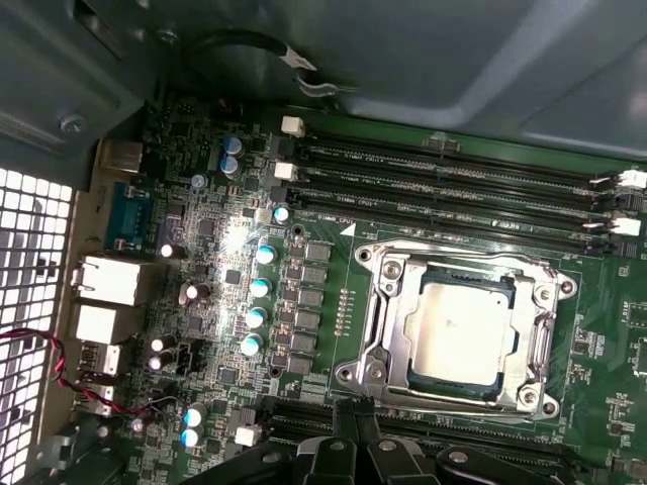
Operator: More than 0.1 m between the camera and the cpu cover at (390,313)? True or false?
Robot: true
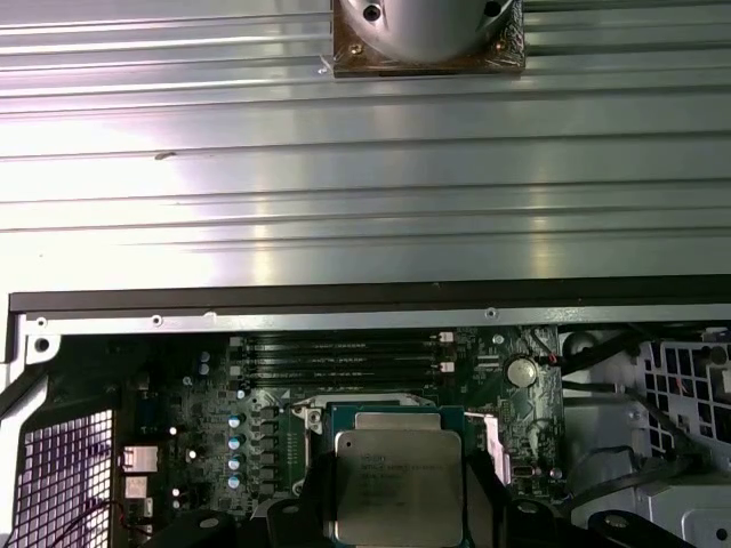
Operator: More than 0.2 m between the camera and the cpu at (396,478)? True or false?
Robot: false
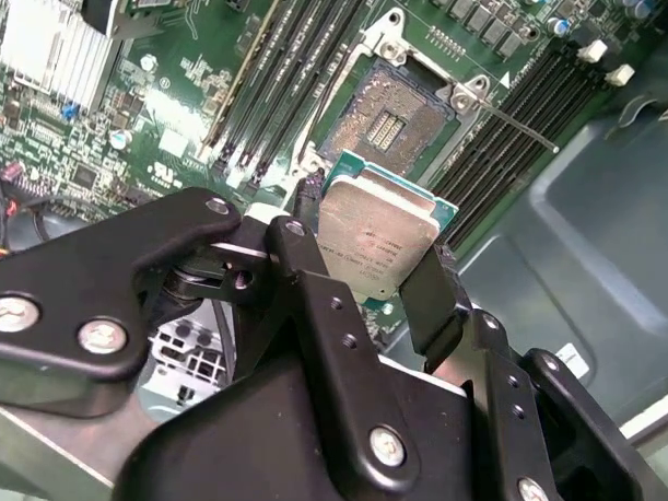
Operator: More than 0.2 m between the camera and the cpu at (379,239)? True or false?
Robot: false
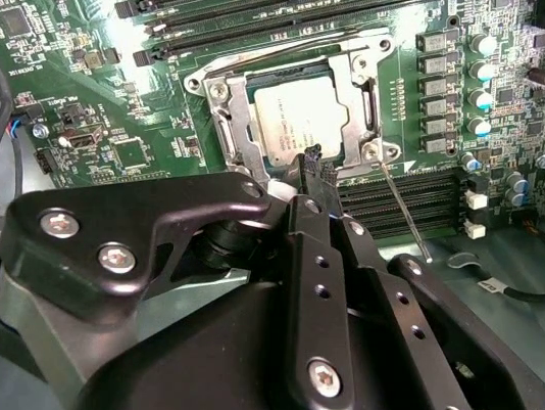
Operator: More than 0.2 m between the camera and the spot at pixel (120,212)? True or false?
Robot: false
